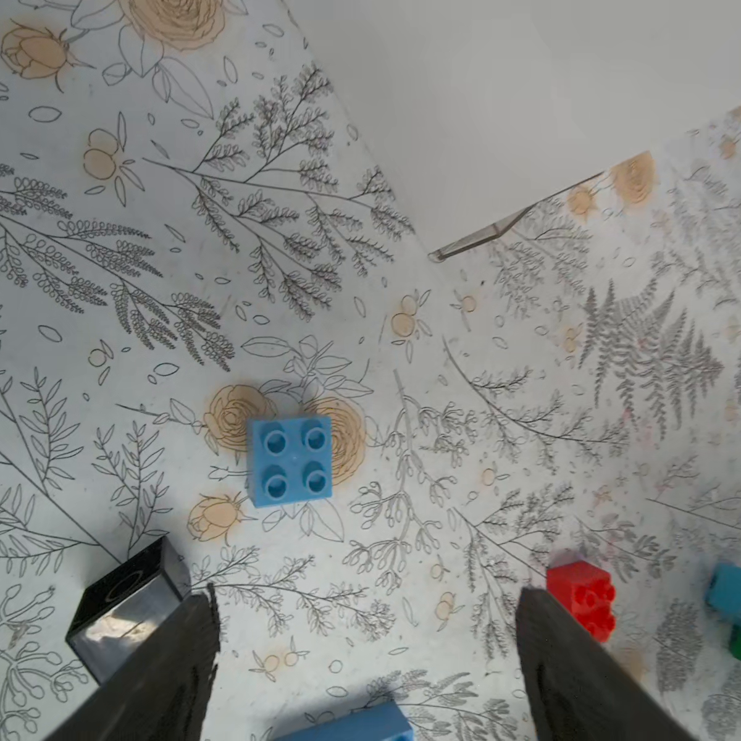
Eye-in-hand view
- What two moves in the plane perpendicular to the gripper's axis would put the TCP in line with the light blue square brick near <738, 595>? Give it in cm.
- 27.0 centimeters to the right, 18.0 centimeters down.
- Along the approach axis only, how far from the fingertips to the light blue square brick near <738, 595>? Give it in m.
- 0.136 meters.
